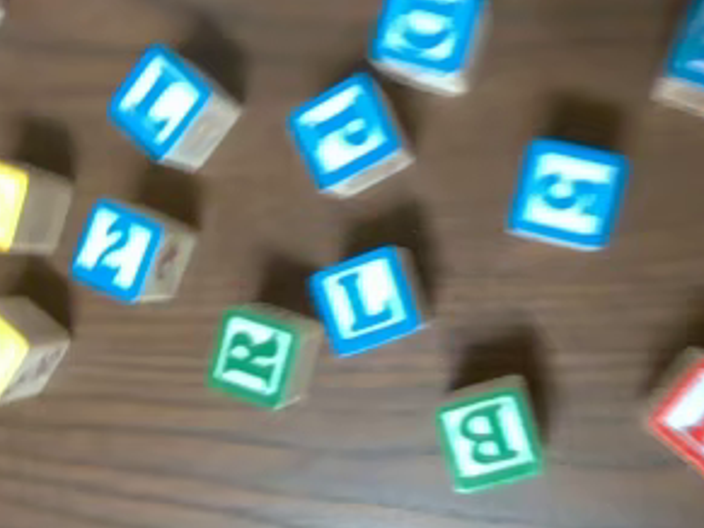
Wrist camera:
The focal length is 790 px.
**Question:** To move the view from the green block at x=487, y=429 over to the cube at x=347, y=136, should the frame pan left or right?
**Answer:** left

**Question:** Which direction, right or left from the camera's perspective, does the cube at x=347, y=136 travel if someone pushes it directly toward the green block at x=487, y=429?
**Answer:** right

